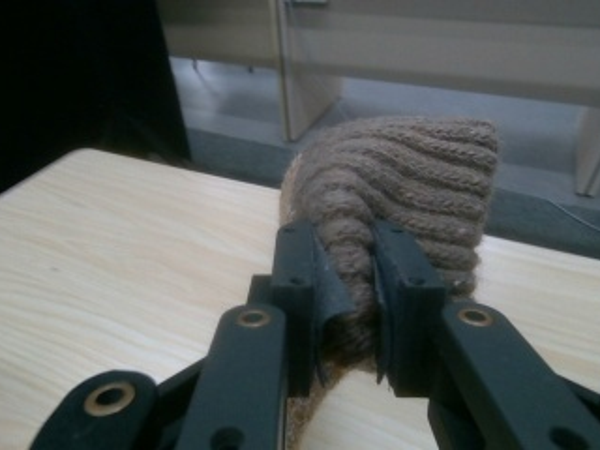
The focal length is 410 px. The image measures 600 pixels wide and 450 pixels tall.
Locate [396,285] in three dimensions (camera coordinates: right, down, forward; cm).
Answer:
(2.0, 1.2, 8.2)

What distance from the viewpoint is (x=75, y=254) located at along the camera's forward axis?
0.43 m

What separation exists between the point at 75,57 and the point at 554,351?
4.894 feet

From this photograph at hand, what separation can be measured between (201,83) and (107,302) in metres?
2.18

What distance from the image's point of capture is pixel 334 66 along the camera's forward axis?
4.788 ft

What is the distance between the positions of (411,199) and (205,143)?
183.7 centimetres

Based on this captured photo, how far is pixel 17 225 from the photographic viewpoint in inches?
18.60

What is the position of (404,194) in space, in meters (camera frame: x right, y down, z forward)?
(0.032, -0.010, 0.127)

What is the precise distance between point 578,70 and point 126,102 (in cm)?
149.1

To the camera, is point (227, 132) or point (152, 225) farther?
point (227, 132)

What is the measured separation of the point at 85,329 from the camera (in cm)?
35.4

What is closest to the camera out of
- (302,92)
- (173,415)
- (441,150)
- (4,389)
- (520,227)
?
(173,415)

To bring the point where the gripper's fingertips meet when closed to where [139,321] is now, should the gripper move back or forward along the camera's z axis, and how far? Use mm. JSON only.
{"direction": "forward", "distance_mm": 243}

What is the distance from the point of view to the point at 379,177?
125mm

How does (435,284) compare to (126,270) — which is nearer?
(435,284)

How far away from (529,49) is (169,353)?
128.1 centimetres

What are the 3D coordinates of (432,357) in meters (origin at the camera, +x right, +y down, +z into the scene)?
(0.026, 0.026, 0.079)

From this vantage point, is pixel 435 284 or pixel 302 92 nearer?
pixel 435 284

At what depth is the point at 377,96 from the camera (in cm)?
177.3

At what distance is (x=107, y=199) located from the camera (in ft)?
1.62

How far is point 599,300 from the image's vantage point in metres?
0.33

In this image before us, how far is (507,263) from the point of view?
1.199 feet

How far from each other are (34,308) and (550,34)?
1.34m

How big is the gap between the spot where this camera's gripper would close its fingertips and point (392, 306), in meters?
0.03

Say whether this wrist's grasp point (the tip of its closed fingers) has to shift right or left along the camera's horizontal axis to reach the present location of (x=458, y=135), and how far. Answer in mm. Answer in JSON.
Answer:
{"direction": "right", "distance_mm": 41}

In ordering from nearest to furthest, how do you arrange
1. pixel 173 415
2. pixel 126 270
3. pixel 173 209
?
pixel 173 415 → pixel 126 270 → pixel 173 209

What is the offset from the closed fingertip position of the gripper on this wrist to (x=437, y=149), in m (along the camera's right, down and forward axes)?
(0.034, -0.033, 0.016)
